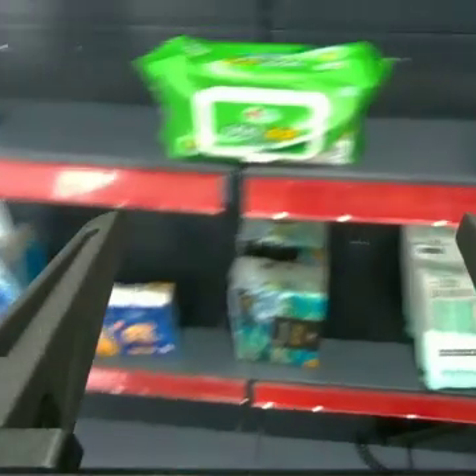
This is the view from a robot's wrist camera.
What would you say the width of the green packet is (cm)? 11
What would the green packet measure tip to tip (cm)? 20
